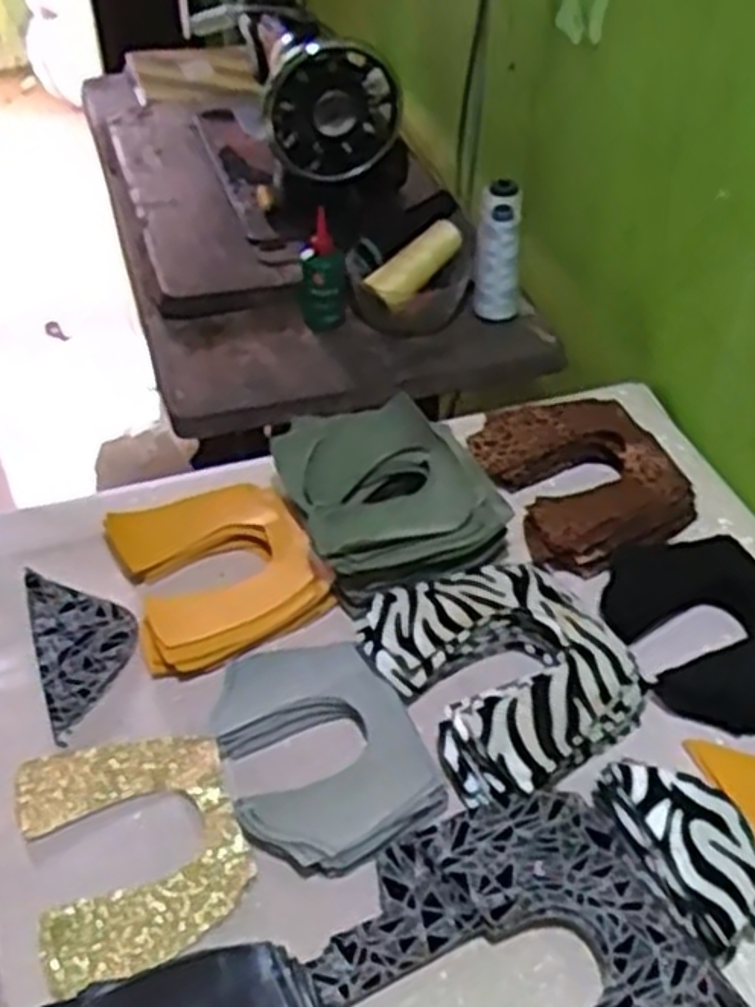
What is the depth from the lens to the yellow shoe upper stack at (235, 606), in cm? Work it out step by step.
Edge pixels: (140, 644), (329, 582)
Physical span across the view ~ 14.8 cm
Span in pixels = sqrt((329 - 140)**2 + (644 - 582)**2) = 199 px
Focal length ~ 1040 px
Distance = focal length * physical span / span in pixels = 1040 * 14.8 / 199 = 77.3 cm
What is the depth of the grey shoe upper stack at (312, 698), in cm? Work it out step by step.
Edge pixels: (248, 655), (362, 862)
Physical span across the view ~ 14.9 cm
Span in pixels = sqrt((362 - 248)**2 + (862 - 655)**2) = 236 px
Distance = focal length * physical span / span in pixels = 1040 * 14.9 / 236 = 65.7 cm
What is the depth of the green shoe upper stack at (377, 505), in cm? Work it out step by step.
Edge pixels: (271, 441), (506, 547)
Physical span across the view ~ 19.7 cm
Span in pixels = sqrt((506 - 271)**2 + (547 - 441)**2) = 258 px
Distance = focal length * physical span / span in pixels = 1040 * 19.7 / 258 = 79.4 cm
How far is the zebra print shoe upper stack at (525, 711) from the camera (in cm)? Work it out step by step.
Edge pixels: (415, 581), (553, 785)
Physical span across the view ~ 16.4 cm
Span in pixels = sqrt((553 - 415)**2 + (785 - 581)**2) = 246 px
Distance = focal length * physical span / span in pixels = 1040 * 16.4 / 246 = 69.3 cm
